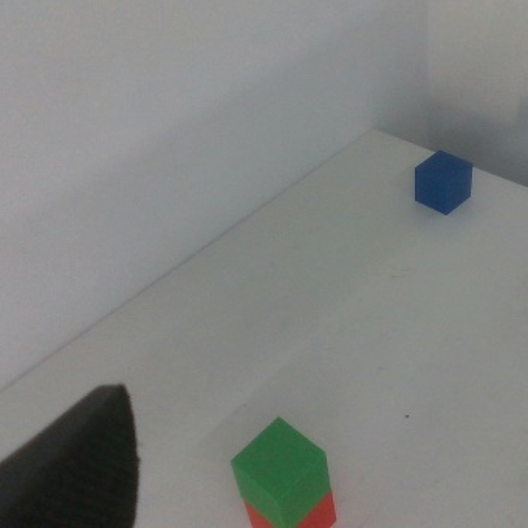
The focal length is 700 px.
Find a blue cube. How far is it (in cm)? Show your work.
Pixel: (443, 183)
Edges: (415, 171), (470, 193)
Apparent size = sqrt((470 - 415)^2 + (193 - 171)^2) = 59 px
Real size: about 7.5 cm
Depth = focal length * real size / apparent size = 700 * 7.5 / 59 = 89.0 cm
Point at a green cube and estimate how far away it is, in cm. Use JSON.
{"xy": [282, 469], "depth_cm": 50.1}
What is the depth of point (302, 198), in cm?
93.7
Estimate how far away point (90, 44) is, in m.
0.65
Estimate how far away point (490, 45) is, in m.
1.00
